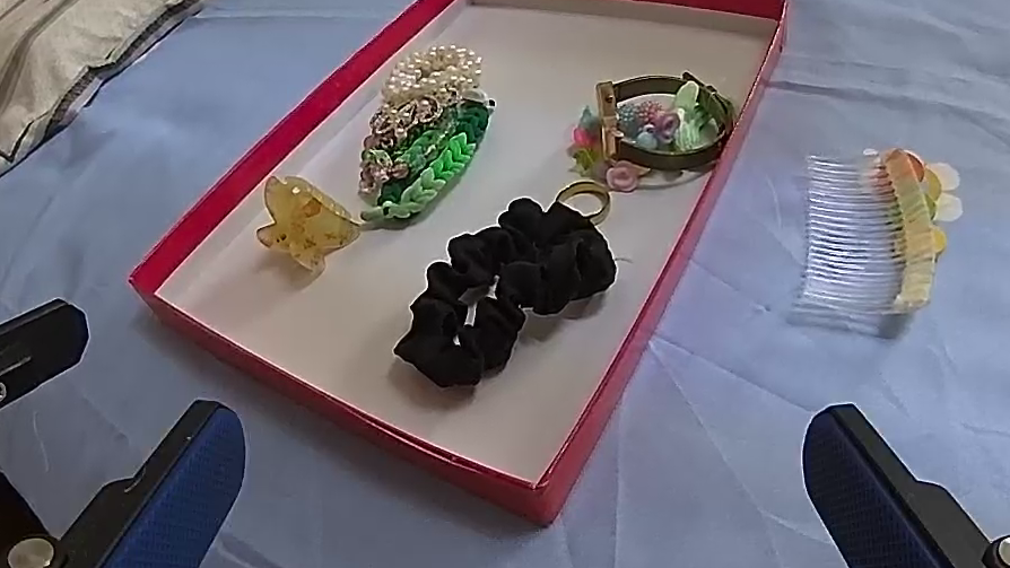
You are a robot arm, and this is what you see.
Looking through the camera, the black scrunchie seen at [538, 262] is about 254 mm away.
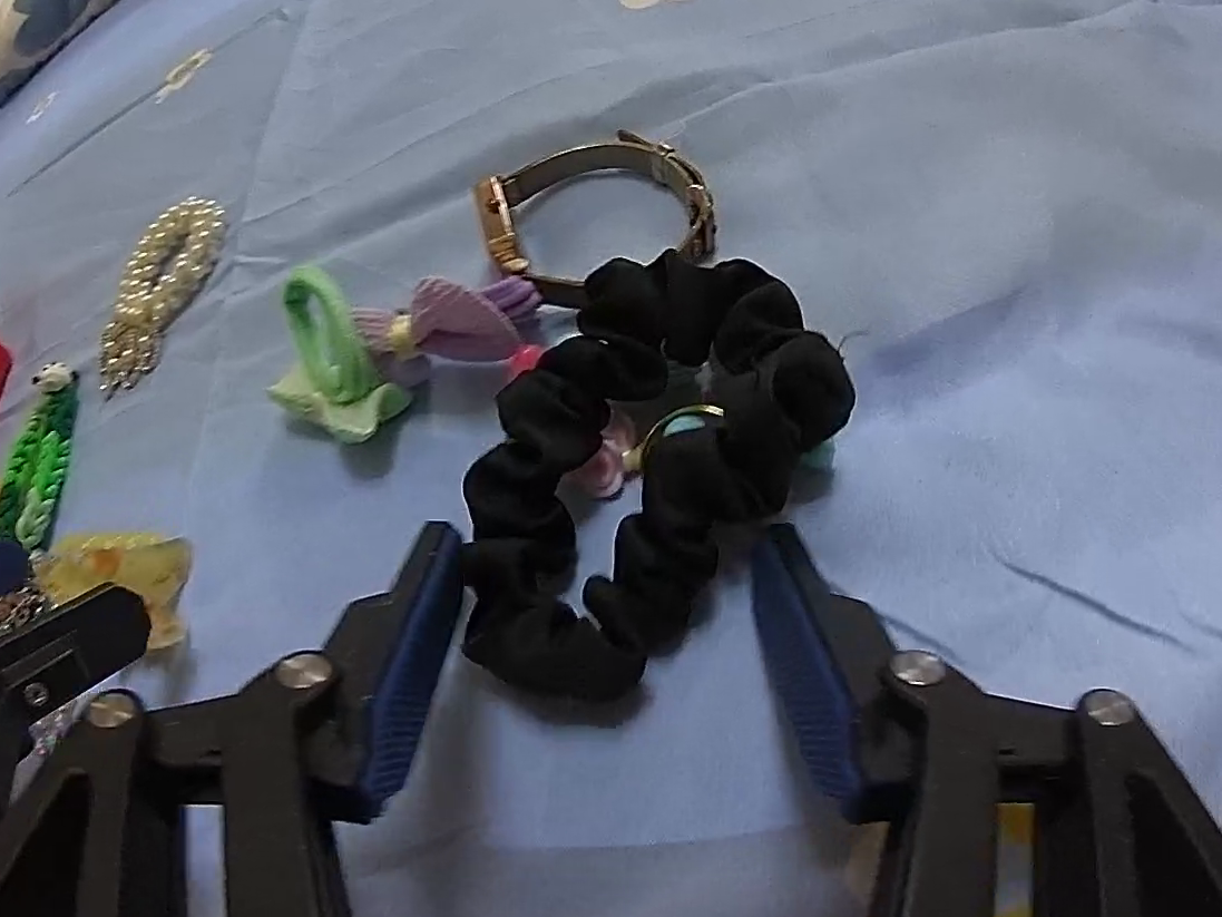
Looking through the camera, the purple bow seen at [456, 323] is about 149 mm away.
